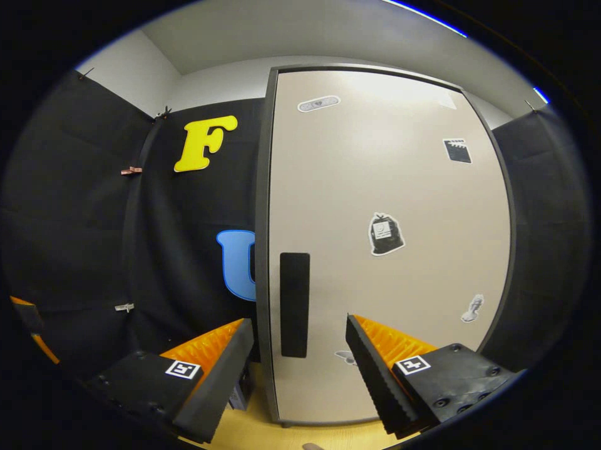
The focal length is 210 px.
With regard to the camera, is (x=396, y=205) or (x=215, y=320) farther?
(x=215, y=320)

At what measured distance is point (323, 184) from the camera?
221mm

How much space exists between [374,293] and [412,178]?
15.9cm

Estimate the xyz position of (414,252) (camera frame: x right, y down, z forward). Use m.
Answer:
(0.131, 0.035, 0.202)

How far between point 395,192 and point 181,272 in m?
0.79

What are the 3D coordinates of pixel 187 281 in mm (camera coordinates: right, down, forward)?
(-445, 252, 675)

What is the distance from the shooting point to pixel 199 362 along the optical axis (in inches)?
2.69

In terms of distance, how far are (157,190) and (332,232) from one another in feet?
2.77

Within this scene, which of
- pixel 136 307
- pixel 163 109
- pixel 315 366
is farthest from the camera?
pixel 163 109

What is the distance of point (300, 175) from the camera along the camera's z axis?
0.23 metres

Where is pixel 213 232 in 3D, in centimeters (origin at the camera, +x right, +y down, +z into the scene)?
(-32.1, 2.9, 69.0)

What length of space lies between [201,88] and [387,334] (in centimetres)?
139.2

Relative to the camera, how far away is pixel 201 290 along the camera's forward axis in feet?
2.20

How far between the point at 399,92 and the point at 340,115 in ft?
0.41

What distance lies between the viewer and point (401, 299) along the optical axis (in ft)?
0.66

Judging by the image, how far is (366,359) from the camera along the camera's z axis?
0.273 ft

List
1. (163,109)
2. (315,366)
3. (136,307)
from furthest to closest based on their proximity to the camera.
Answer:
(163,109) > (136,307) > (315,366)

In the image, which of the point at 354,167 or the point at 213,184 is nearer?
the point at 354,167

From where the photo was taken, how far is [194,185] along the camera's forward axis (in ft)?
2.34

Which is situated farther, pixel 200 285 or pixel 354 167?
pixel 200 285

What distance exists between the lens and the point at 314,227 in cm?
21.8

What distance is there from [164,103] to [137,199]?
28.32 inches

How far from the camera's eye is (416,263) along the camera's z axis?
0.20 metres
